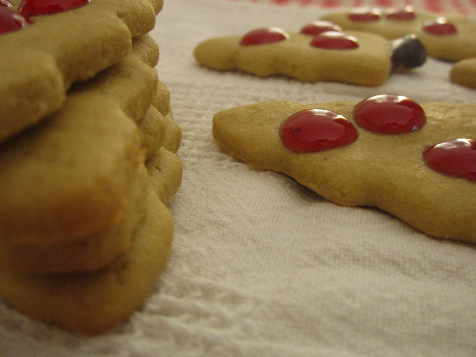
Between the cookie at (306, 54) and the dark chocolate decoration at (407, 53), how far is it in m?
0.03 m

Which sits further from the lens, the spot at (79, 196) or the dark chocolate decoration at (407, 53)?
the dark chocolate decoration at (407, 53)

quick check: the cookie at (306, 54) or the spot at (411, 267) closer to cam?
the spot at (411, 267)

